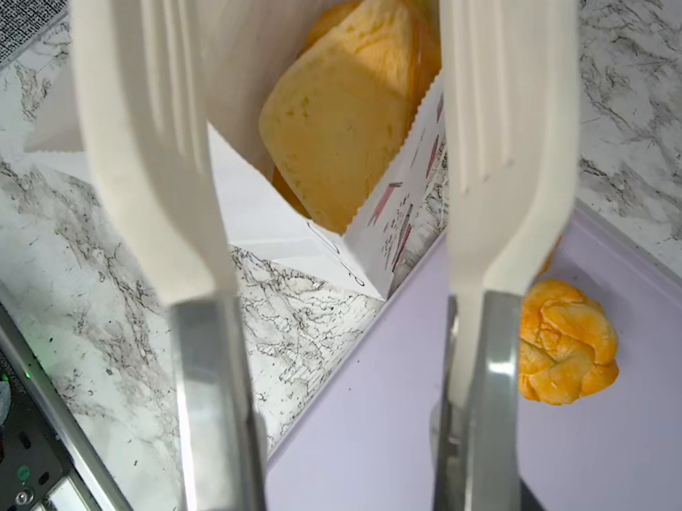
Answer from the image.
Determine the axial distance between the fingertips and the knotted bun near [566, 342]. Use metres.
0.180 m
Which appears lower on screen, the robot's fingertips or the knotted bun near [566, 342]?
the robot's fingertips
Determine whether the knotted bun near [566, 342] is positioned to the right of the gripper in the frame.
yes
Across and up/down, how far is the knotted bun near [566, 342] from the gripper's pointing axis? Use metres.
0.149 m to the right, then 0.133 m down
